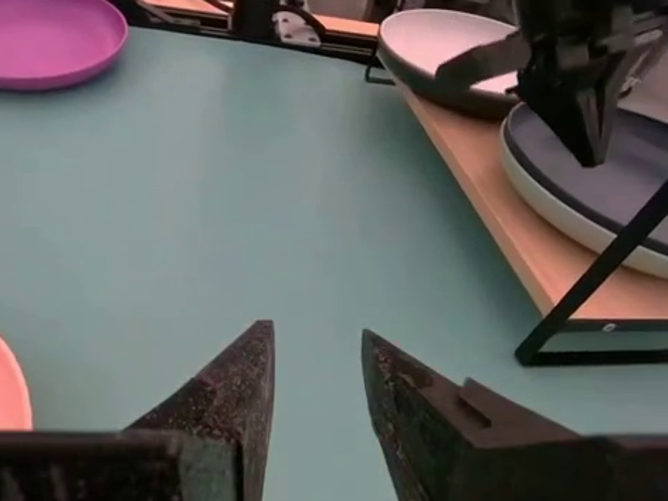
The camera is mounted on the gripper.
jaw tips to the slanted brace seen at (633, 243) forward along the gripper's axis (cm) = 11.5
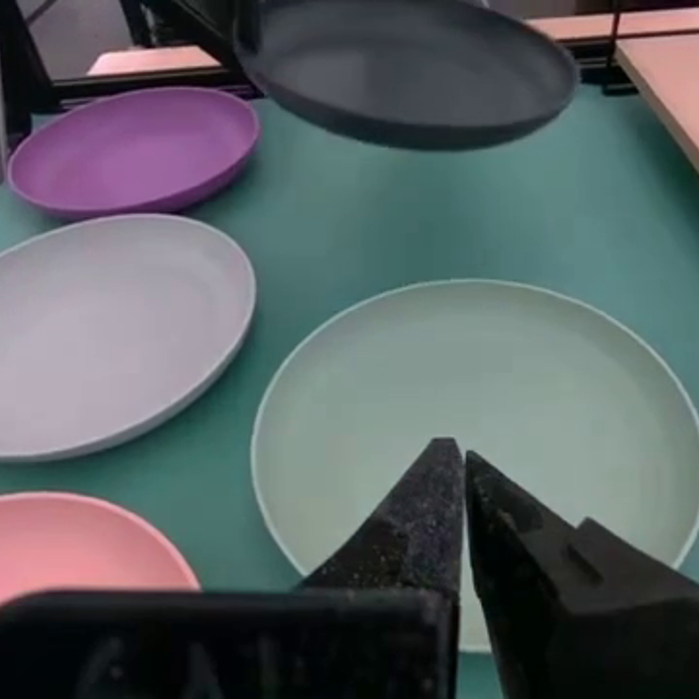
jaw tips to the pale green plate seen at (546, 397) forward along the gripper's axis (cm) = 19.0
